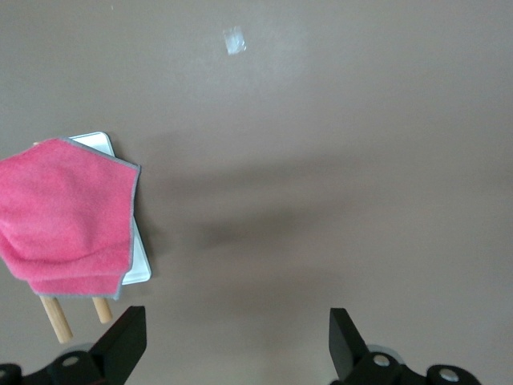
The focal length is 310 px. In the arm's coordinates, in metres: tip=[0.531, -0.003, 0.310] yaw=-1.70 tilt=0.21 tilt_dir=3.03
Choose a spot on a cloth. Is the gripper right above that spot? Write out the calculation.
Cloth: pixel (66, 192)
Spot straight below the gripper: (250, 177)
Gap right in the image ≈ -0.210 m
Gap up in the image ≈ 0.011 m, ignoring height (the point only appears below the landing spot because of the viewpoint)
Image right, in the arm's axes = (cos(yaw), sin(yaw)) = (cos(-1.70), sin(-1.70)) = (-0.129, -0.992)
Image up, in the arm's axes = (-sin(yaw), cos(yaw)) = (0.992, -0.129)
Move = gap right × image right + gap up × image up = -0.210 × (-0.129, -0.992) + 0.011 × (0.992, -0.129) = (0.038, 0.207) m
Target = tip + move = (0.531, -0.003) + (0.038, 0.207) = (0.569, 0.204) m
Distance to move = √(0.038² + 0.207²) = 0.210 m
Lined up (within 0.02 m)? 0.210 ≥ 0.02, so no
